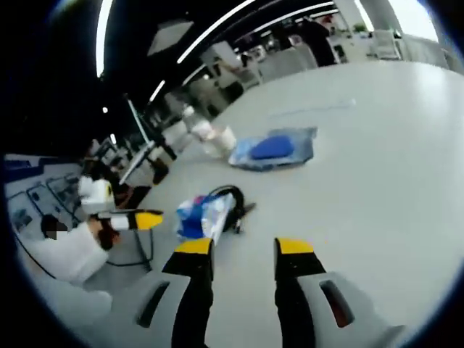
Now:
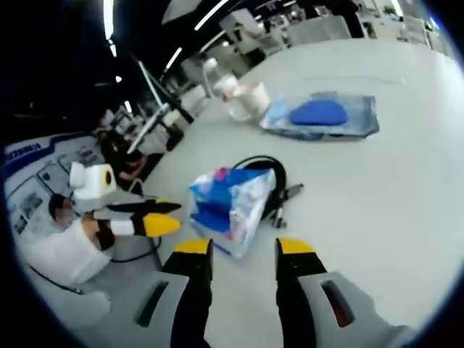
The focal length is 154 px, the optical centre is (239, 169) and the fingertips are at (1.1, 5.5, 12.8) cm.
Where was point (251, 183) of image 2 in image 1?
[216, 201]
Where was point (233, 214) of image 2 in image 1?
[204, 223]
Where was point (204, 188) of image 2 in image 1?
[187, 210]
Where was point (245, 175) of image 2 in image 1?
[214, 198]
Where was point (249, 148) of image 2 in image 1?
[220, 180]
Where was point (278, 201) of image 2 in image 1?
[237, 215]
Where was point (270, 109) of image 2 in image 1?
[236, 148]
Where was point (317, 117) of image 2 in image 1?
[269, 151]
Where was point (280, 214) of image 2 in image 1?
[238, 224]
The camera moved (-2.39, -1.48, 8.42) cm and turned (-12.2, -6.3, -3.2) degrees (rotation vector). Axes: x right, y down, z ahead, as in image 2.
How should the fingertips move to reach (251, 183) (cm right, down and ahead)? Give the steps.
Same point in image 1: (216, 201)
Lens distortion: too large to triangulate
Estimated depth ≈ 14.5 cm
Right of the camera = (x - centre x) * depth / focal length = (251 - 239) * 14.5 / 154 = 1.1 cm
Down from the camera = (y - centre y) * depth / focal length = (183 - 169) * 14.5 / 154 = 1.3 cm
Offset = (right, down, depth) - fingertips = (1.1, 1.3, 14.5) - (1.1, 5.5, 12.8) = (0.0, -4.2, 1.7) cm
Would closing now pinch that exact spot? no
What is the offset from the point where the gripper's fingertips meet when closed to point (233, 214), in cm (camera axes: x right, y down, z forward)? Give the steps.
Same point in image 1: (204, 223)
Lens distortion: too large to triangulate
Estimated depth ≈ 13.6 cm
Right of the camera = (x - centre x) * depth / focal length = (233 - 239) * 13.6 / 154 = -0.5 cm
Down from the camera = (y - centre y) * depth / focal length = (214 - 169) * 13.6 / 154 = 4.0 cm
Offset = (right, down, depth) - fingertips = (-0.5, 4.0, 13.6) - (1.1, 5.5, 12.8) = (-1.6, -1.5, 0.8) cm
Would closing now pinch that exact spot? maybe
